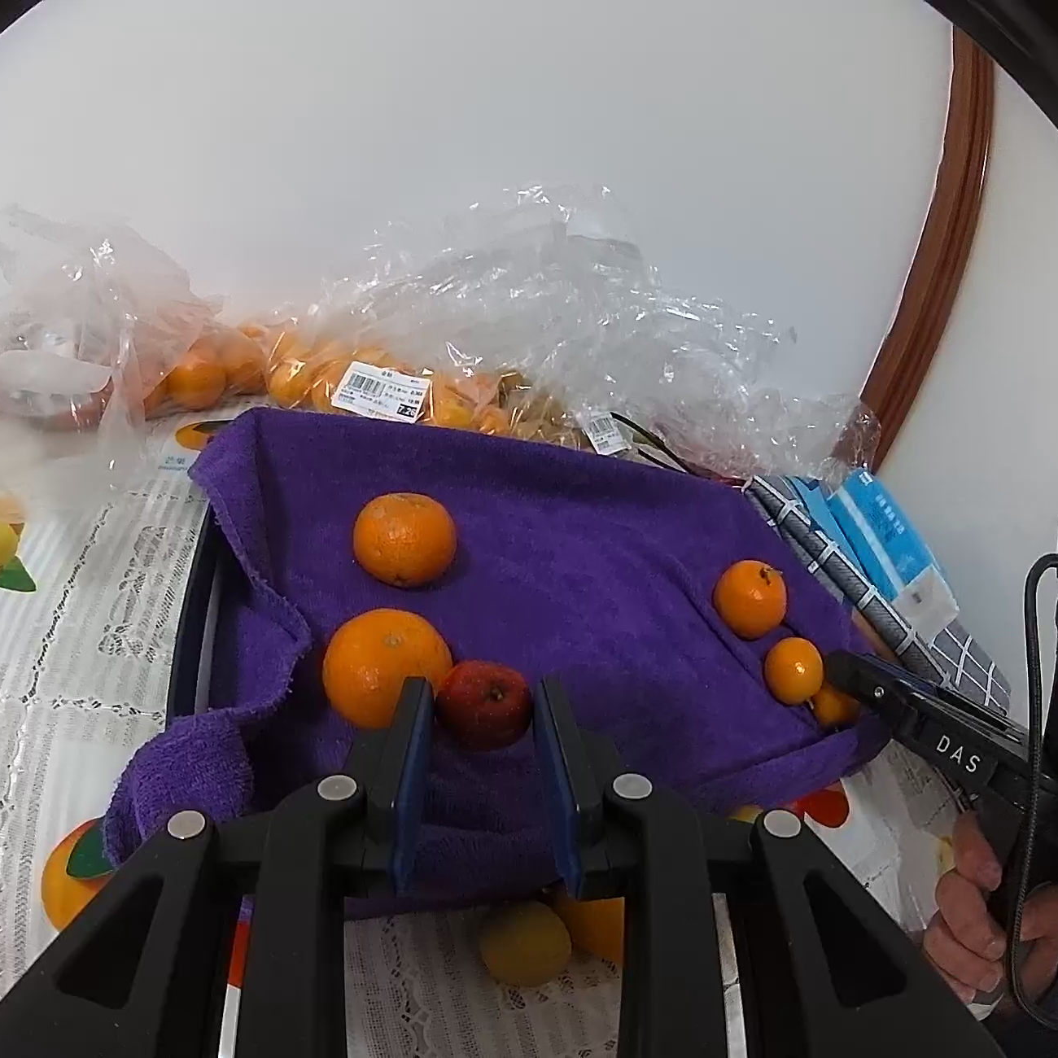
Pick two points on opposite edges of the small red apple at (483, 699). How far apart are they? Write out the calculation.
Real size: about 2.2 cm
Edge pixels: (476, 750), (490, 662)
Size in pixels = sqrt((490 - 476)^2 + (750 - 662)^2) = 89 px
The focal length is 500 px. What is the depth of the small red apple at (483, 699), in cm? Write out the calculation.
Depth = focal length * real size / size in pixels = 500 * 2.2 / 89 = 12.4 cm
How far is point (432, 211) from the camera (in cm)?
31.6
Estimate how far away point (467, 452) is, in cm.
26.2
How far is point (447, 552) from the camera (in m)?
0.199
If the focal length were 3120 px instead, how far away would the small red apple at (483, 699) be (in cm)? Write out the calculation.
Depth = focal length * real size / size in pixels = 3120 * 2.2 / 89 = 77.1 cm
